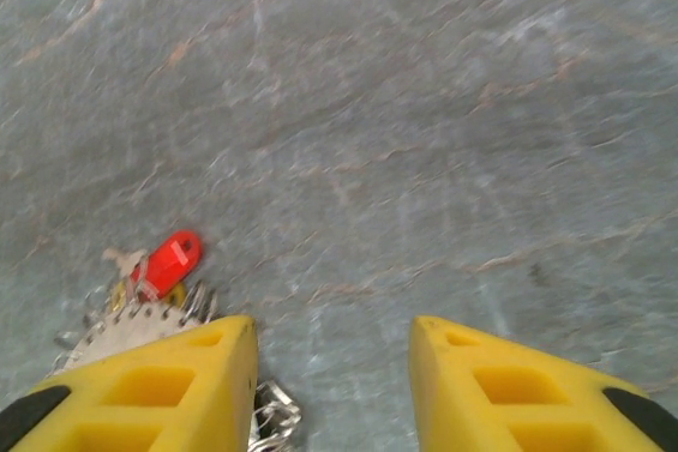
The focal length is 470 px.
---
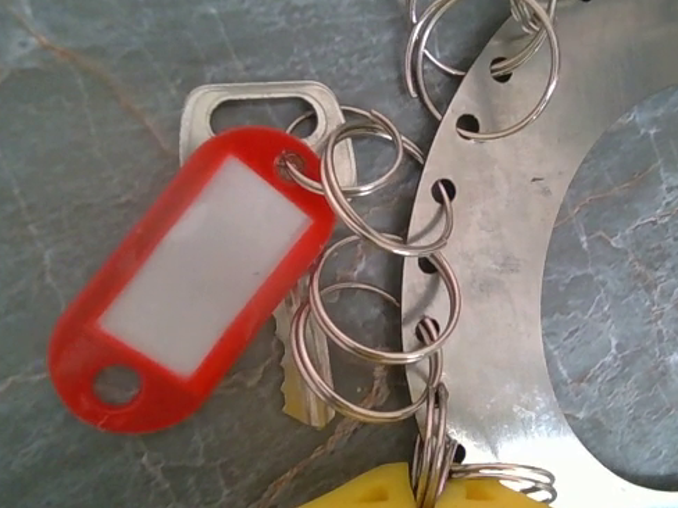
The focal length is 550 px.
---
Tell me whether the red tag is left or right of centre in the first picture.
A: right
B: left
B
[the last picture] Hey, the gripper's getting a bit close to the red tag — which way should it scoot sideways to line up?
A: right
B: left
B
